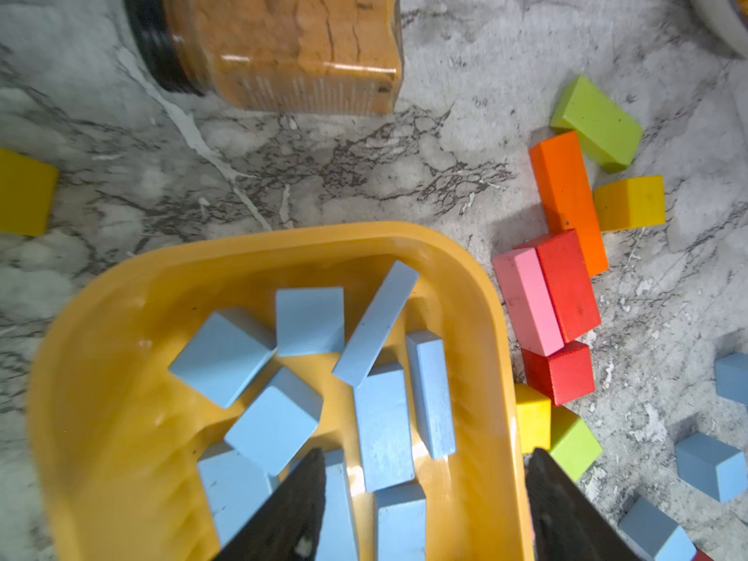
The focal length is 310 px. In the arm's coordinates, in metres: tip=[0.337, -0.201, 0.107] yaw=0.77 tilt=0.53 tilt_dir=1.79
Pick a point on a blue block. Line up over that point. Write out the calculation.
Blue block: pixel (229, 349)
Spot straight below the gripper: (380, 383)
Offset right in the image ≈ -0.067 m
Offset up in the image ≈ 0.024 m
Image right, in the arm's axes = (cos(yaw), sin(yaw)) = (cos(0.77), sin(0.77)) = (0.718, 0.696)
Image up, in the arm's axes = (-sin(yaw), cos(yaw)) = (-0.696, 0.718)
Move = offset right × image right + offset up × image up = -0.067 × (0.718, 0.696) + 0.024 × (-0.696, 0.718) = (-0.065, -0.029) m
Goal = tip + move = (0.337, -0.201) + (-0.065, -0.029) = (0.272, -0.230) m
Distance to move = √((-0.065)² + (-0.029)²) = 0.071 m
Lined up to begin with (within 0.02 m)? 0.071 ≥ 0.02, so no
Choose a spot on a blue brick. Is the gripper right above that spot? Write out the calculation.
Blue brick: pixel (382, 404)
Spot straight below the gripper: (380, 383)
Offset right in the image ≈ 0.001 m
Offset up in the image ≈ -0.011 m
Image right, in the arm's axes = (cos(yaw), sin(yaw)) = (cos(0.77), sin(0.77)) = (0.718, 0.696)
Image up, in the arm's axes = (-sin(yaw), cos(yaw)) = (-0.696, 0.718)
Move = offset right × image right + offset up × image up = 0.001 × (0.718, 0.696) + (-0.011) × (-0.696, 0.718) = (0.008, -0.007) m
Goal = tip + move = (0.337, -0.201) + (0.008, -0.007) = (0.345, -0.208) m
Distance to move = √(0.008² + (-0.007)²) = 0.011 m
Lined up (within 0.02 m)? 0.011 < 0.02, so yes
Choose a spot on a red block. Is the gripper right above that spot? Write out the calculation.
Red block: pixel (559, 375)
Spot straight below the gripper: (380, 383)
Offset right in the image ≈ 0.104 m
Offset up in the image ≈ -0.001 m
Image right, in the arm's axes = (cos(yaw), sin(yaw)) = (cos(0.77), sin(0.77)) = (0.718, 0.696)
Image up, in the arm's axes = (-sin(yaw), cos(yaw)) = (-0.696, 0.718)
Move = offset right × image right + offset up × image up = 0.104 × (0.718, 0.696) + (-0.001) × (-0.696, 0.718) = (0.075, 0.072) m
Goal = tip + move = (0.337, -0.201) + (0.075, 0.072) = (0.412, -0.129) m
Distance to move = √(0.075² + 0.072²) = 0.104 m
Lined up (within 0.02 m)? 0.104 ≥ 0.02, so no
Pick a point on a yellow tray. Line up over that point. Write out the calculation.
Yellow tray: pixel (123, 427)
Spot straight below the gripper: (380, 383)
Offset right in the image ≈ -0.103 m
Offset up in the image ≈ -0.001 m
Image right, in the arm's axes = (cos(yaw), sin(yaw)) = (cos(0.77), sin(0.77)) = (0.718, 0.696)
Image up, in the arm's axes = (-sin(yaw), cos(yaw)) = (-0.696, 0.718)
Move = offset right × image right + offset up × image up = -0.103 × (0.718, 0.696) + (-0.001) × (-0.696, 0.718) = (-0.073, -0.072) m
Goal = tip + move = (0.337, -0.201) + (-0.073, -0.072) = (0.264, -0.273) m
Distance to move = √((-0.073)² + (-0.072)²) = 0.103 m
Lined up to begin with (within 0.02 m)? 0.103 ≥ 0.02, so no
